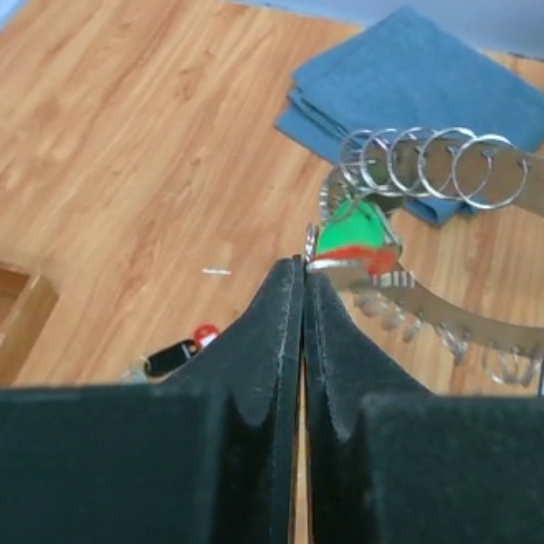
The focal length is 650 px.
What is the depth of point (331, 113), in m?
0.687
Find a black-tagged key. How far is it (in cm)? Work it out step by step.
Pixel: (159, 364)
Edge pixels: (144, 372), (197, 345)
Apparent span = sqrt((197 - 144)^2 + (372 - 345)^2) = 59 px
Real span ≈ 4.9 cm
Distance = focal length * real span / apparent span = 650 * 4.9 / 59 = 54.0 cm
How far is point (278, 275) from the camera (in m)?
0.131
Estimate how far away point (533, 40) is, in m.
0.809
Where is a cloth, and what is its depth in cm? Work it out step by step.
Pixel: (402, 75)
Edge pixels: (291, 91), (517, 76)
Apparent span = sqrt((517 - 291)^2 + (91 - 76)^2) = 226 px
Real span ≈ 25.3 cm
Distance = focal length * real span / apparent span = 650 * 25.3 / 226 = 72.8 cm
